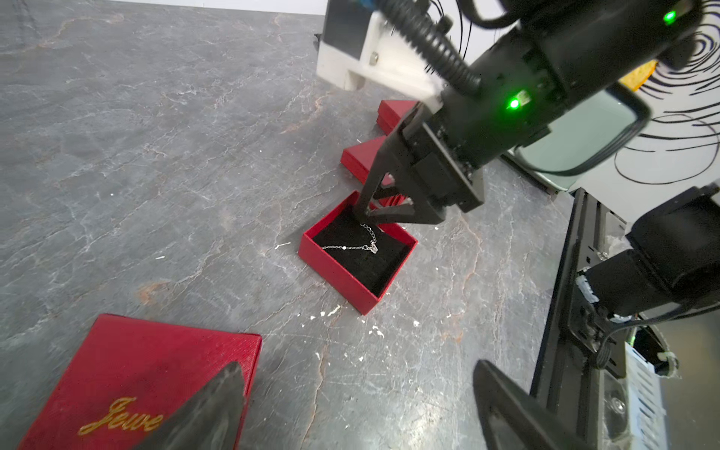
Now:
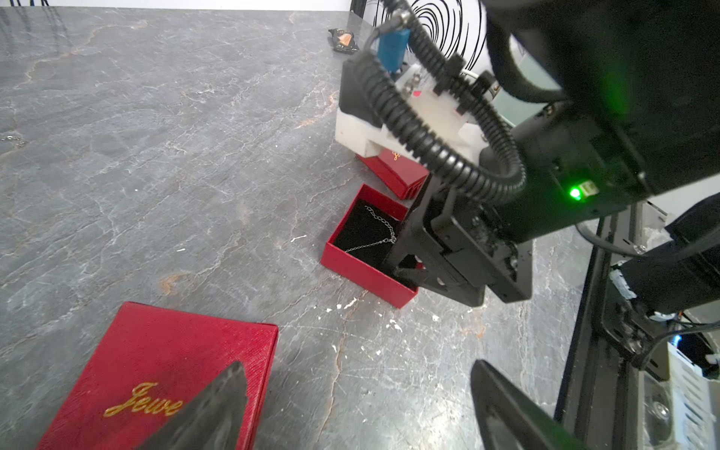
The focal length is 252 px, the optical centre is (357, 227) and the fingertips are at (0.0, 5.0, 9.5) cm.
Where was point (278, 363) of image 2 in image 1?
[261, 372]
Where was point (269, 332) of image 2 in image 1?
[253, 342]
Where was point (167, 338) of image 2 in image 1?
[146, 351]
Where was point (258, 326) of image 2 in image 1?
[242, 336]
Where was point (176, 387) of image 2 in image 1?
[156, 401]
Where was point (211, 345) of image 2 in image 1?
[193, 357]
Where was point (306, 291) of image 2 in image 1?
[290, 298]
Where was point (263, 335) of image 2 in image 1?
[246, 345]
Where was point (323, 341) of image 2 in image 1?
[306, 348]
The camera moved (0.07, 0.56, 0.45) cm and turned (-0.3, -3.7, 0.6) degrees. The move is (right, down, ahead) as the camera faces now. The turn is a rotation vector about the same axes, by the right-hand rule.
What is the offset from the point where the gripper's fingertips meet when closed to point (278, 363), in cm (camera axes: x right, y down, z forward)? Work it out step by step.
Match in image 1: (261, 372)
Lens distortion: small
Without the rotation = (261, 372) rotated by (0.3, 3.7, -0.6) degrees = (281, 368)
Parallax in y = 368 - 363 = 5 px, too small to triangulate
Depth by eye ≈ 17.4 cm
Right of the camera ≈ -5.4 cm
Down from the camera ≈ 8.8 cm
From the fingertips = (right, down, depth) - fingertips = (-5.4, 8.8, 17.4) - (0.0, 5.0, 9.5) = (-5.4, 3.8, 7.9) cm
Would closing now pinch that exact spot? no
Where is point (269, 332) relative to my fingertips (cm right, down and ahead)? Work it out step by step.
Match in image 1: (253, 342)
Lens distortion: small
Without the rotation = (253, 342) rotated by (0.3, 3.7, -0.6) degrees = (273, 339)
Parallax in y = 339 - 332 = 7 px, too small to triangulate
Depth by eye ≈ 15.1 cm
Right of the camera ≈ -5.3 cm
Down from the camera ≈ 5.9 cm
From the fingertips = (right, down, depth) - fingertips = (-5.3, 5.9, 15.1) - (0.0, 5.0, 9.5) = (-5.3, 0.9, 5.6) cm
Would closing now pinch that exact spot? no
